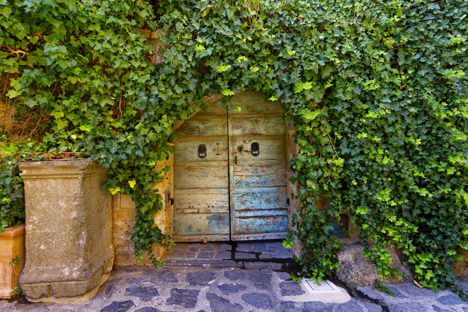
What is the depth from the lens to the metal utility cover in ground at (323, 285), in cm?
213.5
